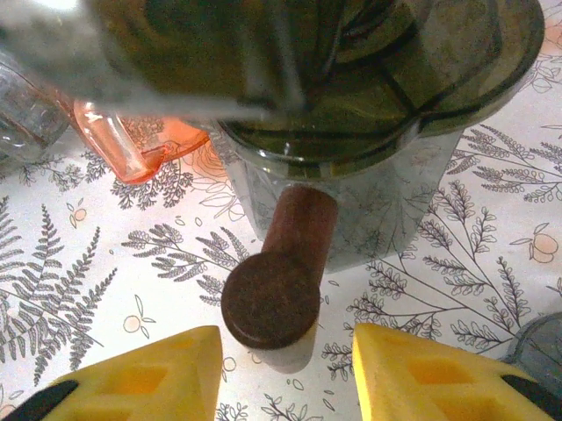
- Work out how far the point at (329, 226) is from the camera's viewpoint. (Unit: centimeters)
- approximately 8.7 cm
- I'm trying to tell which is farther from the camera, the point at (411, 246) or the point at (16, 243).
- the point at (16, 243)
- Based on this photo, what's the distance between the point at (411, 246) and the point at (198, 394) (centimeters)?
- approximately 11.7 cm
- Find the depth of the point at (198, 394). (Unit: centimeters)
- approximately 7.0 cm
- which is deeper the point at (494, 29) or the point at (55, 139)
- the point at (55, 139)
